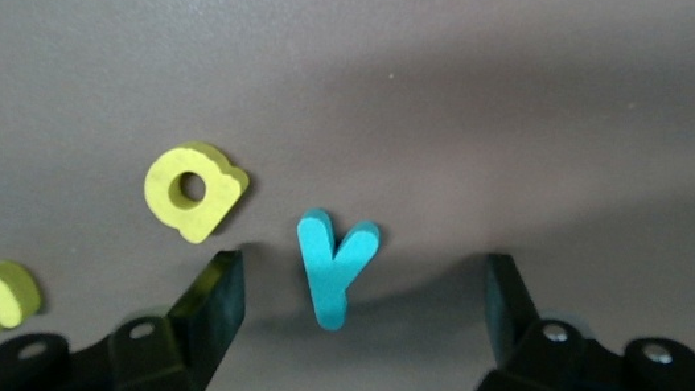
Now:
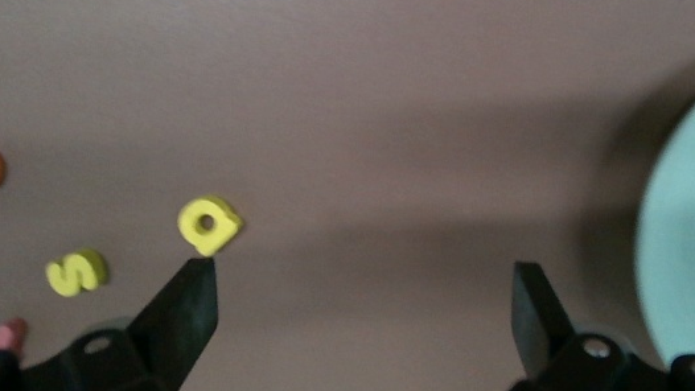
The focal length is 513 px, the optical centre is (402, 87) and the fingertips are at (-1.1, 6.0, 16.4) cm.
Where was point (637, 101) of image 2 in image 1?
out of view
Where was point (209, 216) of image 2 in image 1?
[194, 175]
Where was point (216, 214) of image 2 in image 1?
[205, 170]
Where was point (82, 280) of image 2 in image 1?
out of view
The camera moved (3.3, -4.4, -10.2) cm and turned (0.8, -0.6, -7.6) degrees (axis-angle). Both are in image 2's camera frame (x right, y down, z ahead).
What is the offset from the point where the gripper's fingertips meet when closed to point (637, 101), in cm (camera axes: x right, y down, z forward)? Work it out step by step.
Same point in image 1: out of view, so can't triangulate
Estimated depth ≈ 23.8 cm
Right of the camera = (x - centre x) * depth / focal length = (637 - 402) * 23.8 / 513 = 10.9 cm
Down from the camera = (y - centre y) * depth / focal length = (101 - 87) * 23.8 / 513 = 0.6 cm
Offset = (right, down, depth) - fingertips = (10.9, 0.6, 23.8) - (-1.1, 6.0, 16.4) = (12.0, -5.4, 7.4) cm
Between the fingers? no
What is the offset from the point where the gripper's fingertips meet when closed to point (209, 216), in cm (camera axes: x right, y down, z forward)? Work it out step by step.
Same point in image 1: (194, 175)
Lens distortion: small
Corrected for the turn = (194, 175) rotated by (-0.8, 0.6, 7.6) degrees = (190, 154)
Shift in y = 154 - 216 = -62 px
Pixels from centre = 154 - 87 = 67 px
Depth = (focal length * move down - pixels from centre * move ahead) / shift = (513 * (-4.4) - 67 * (-10.2)) / (-62) = (-2257.2 - (-683.4)) / (-62) = -1573.8 / (-62) = 25.4 cm
Right of the camera = (x - centre x) * depth / focal length = (209 - 402) * 25.4 / 513 = -9.6 cm
Down from the camera = (y - centre y) * depth / focal length = (216 - 87) * 25.4 / 513 = 6.4 cm
Offset = (right, down, depth) - fingertips = (-9.6, 6.4, 25.4) - (-1.1, 6.0, 16.4) = (-8.5, 0.4, 9.0) cm
Between the fingers? no
